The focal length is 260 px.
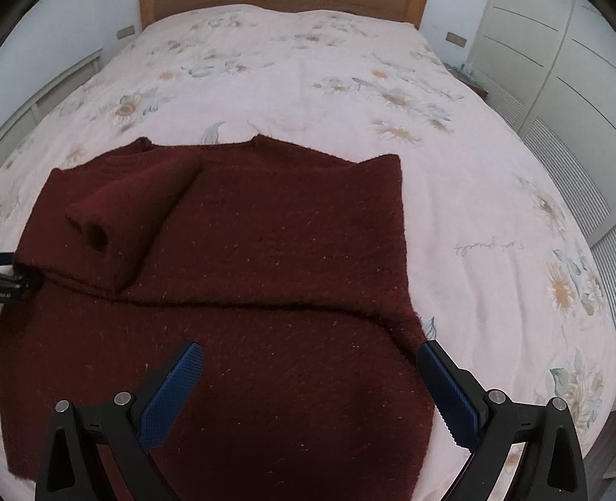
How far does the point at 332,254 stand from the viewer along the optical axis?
0.697ft

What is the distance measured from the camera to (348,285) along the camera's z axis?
198 mm

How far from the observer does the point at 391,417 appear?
5.86 inches

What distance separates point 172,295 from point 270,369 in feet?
0.315

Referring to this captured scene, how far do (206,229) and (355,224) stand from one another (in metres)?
0.134

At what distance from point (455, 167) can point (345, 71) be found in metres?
0.398

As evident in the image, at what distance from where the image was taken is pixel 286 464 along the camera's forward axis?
0.129m

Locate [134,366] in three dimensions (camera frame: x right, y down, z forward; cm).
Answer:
(-13.2, 8.5, 14.7)

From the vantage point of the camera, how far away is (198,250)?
206 mm

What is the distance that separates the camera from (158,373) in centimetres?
7.5

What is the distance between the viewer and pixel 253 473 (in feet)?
0.402

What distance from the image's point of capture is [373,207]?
0.770ft

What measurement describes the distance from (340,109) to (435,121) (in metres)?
0.194

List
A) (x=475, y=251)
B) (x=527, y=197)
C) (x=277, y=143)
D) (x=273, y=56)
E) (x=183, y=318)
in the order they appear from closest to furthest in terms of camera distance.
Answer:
(x=183, y=318), (x=475, y=251), (x=277, y=143), (x=527, y=197), (x=273, y=56)

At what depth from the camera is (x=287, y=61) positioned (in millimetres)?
546

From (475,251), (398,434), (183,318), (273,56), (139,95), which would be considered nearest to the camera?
(398,434)

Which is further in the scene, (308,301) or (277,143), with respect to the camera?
(277,143)

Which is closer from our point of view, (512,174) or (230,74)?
(512,174)

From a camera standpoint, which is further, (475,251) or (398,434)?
(475,251)

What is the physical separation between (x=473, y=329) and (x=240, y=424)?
0.710 feet

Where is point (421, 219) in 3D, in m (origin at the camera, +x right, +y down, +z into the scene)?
(0.124, -0.035, 0.262)

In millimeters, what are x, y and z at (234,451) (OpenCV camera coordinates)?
(-52, 136, 130)

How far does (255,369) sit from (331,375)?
53 mm
